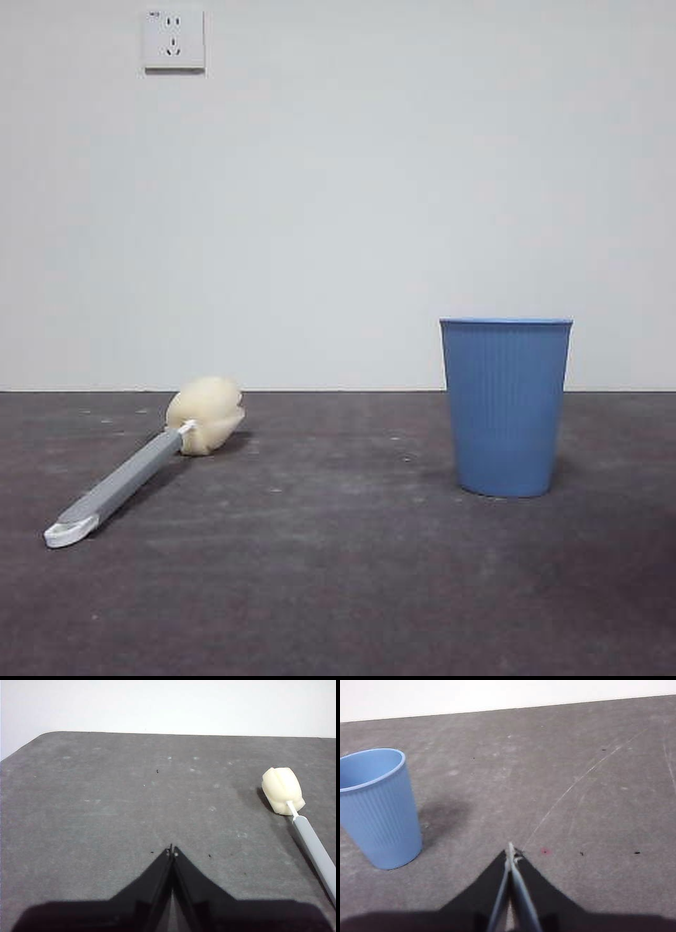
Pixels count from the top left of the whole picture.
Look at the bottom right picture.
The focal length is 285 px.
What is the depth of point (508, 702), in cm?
71.8
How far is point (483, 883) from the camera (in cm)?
9.6
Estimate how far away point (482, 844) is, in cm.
31.7
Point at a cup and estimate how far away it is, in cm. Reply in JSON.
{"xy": [369, 805], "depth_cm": 24.7}
